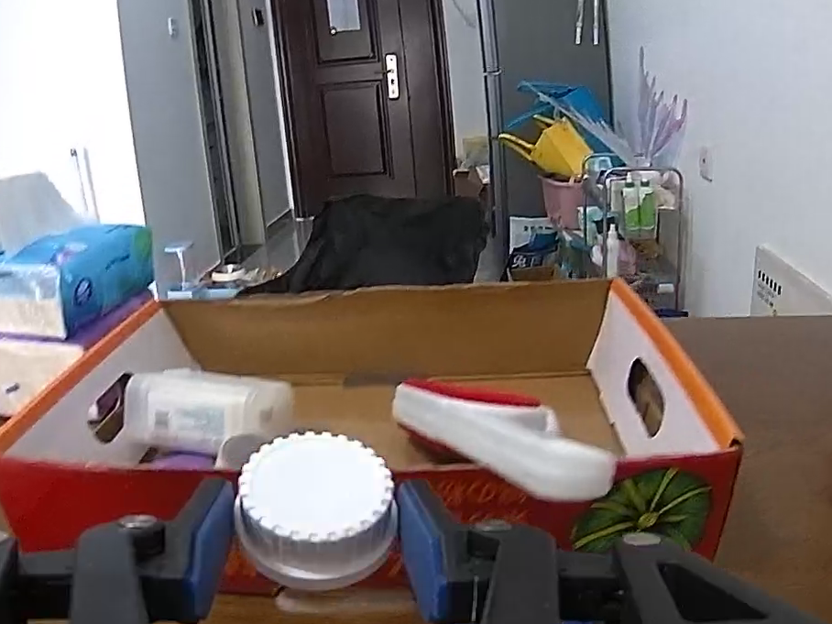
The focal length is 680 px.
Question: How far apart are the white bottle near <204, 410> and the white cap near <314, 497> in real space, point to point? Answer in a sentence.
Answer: The distance of the white bottle near <204, 410> from the white cap near <314, 497> is about 23.4 cm.

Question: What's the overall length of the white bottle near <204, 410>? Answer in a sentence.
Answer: The object referred to as the white bottle near <204, 410> is roughly 9.7 cm long.

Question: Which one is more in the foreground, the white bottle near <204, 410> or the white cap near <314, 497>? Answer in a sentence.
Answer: For the white bottle near <204, 410> versus the white cap near <314, 497>, closer to the camera is the white cap.

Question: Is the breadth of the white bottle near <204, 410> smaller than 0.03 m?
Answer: no

